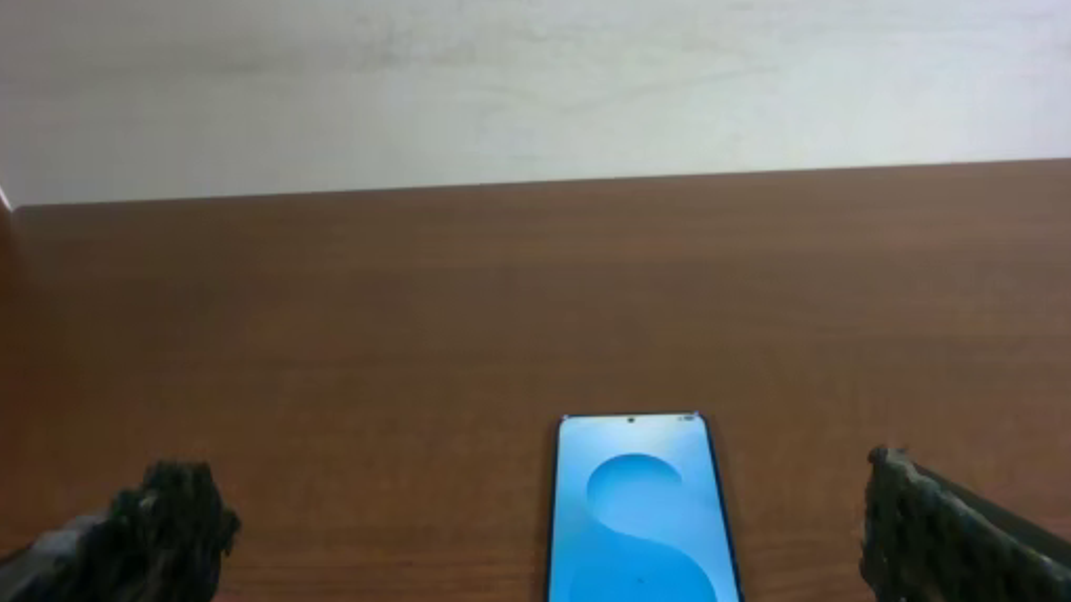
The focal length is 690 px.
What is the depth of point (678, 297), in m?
0.449
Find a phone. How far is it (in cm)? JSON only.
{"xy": [642, 571], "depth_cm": 27.0}
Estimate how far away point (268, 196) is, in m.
0.647
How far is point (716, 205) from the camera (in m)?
0.564
